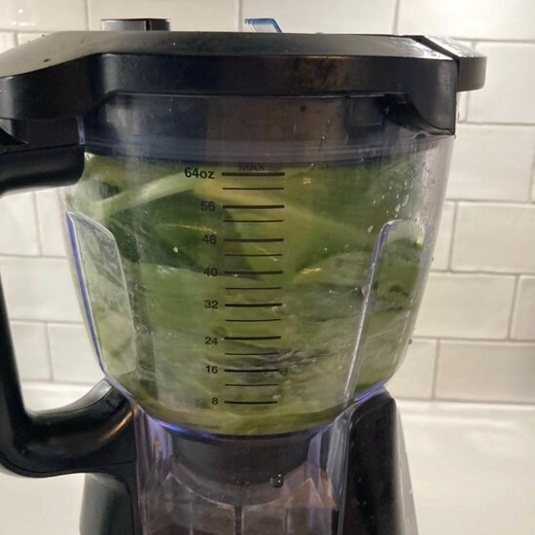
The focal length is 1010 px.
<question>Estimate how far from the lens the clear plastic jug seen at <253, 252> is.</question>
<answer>Somewhere near 45.9 cm.</answer>
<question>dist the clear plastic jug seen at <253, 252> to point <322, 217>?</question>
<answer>That's roughly 3.5 cm.</answer>
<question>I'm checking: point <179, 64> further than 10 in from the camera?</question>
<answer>yes</answer>
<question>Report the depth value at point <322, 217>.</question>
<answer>Maybe 46.0 cm.</answer>
